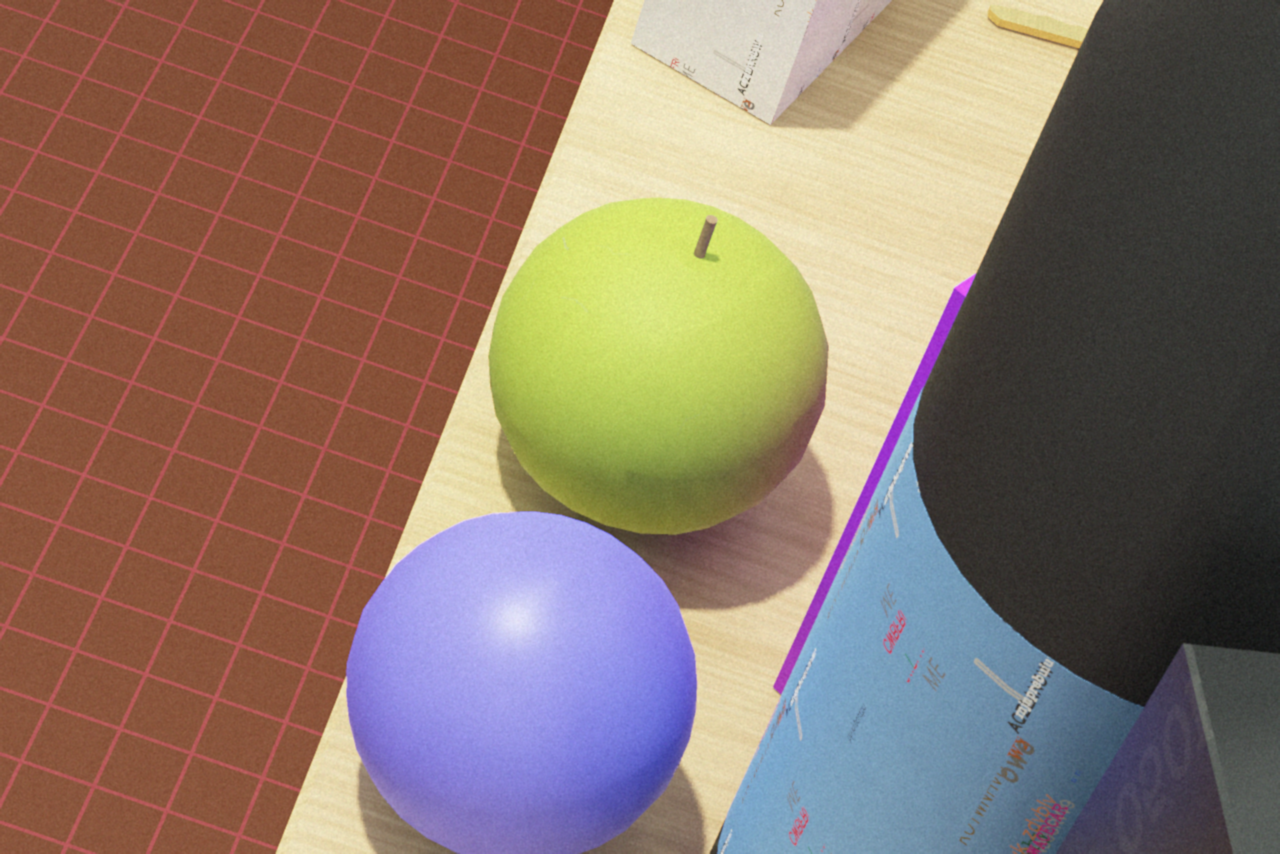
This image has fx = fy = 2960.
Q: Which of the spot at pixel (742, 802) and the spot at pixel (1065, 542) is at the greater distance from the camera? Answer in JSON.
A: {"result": "spot at pixel (742, 802)"}
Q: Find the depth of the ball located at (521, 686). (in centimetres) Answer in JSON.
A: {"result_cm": 52.9}
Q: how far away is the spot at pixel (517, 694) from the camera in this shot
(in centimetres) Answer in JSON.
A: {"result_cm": 52.9}
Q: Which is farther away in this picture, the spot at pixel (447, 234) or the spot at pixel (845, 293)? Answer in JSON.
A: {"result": "spot at pixel (447, 234)"}
